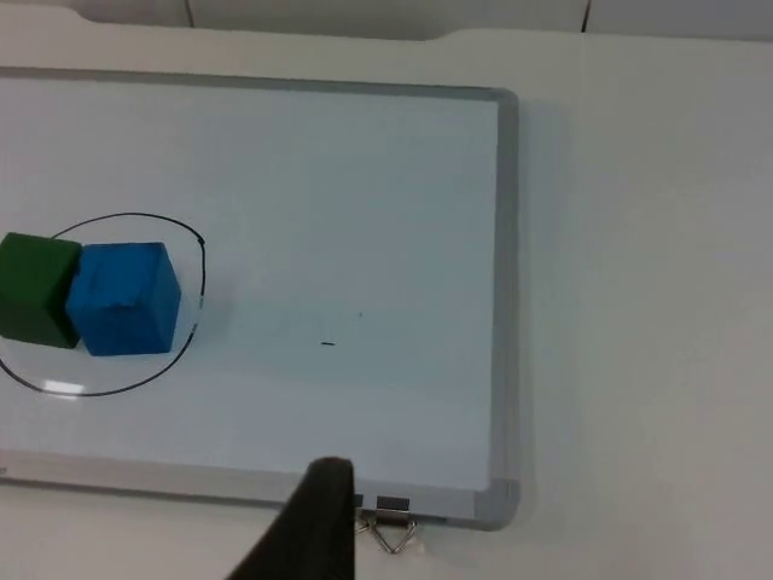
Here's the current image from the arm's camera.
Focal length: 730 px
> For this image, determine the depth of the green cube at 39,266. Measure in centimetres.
44.2 centimetres
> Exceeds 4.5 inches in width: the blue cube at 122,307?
no
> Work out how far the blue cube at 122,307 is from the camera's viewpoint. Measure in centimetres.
42.1 centimetres
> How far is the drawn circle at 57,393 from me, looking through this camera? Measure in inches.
17.5 inches
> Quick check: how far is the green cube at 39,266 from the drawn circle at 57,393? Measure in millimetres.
77 millimetres
